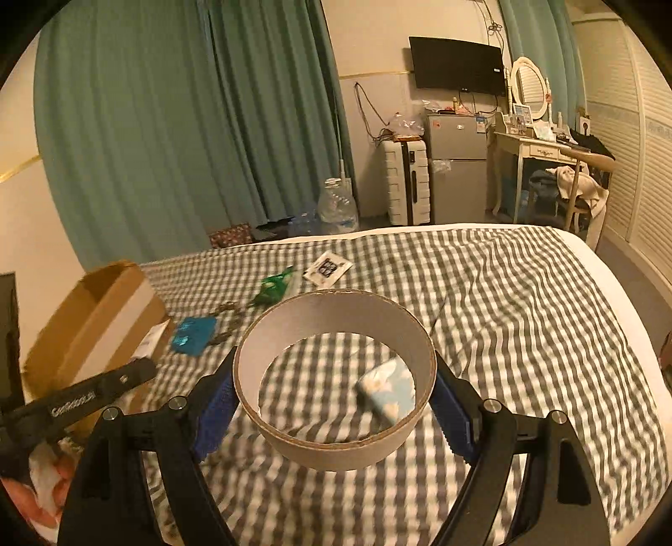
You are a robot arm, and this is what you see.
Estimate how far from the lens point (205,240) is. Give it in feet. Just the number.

4.7

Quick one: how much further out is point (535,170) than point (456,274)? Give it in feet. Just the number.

2.6

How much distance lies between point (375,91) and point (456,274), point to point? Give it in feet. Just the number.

5.7

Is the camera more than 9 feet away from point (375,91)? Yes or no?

no

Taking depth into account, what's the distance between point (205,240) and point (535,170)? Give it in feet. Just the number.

7.0

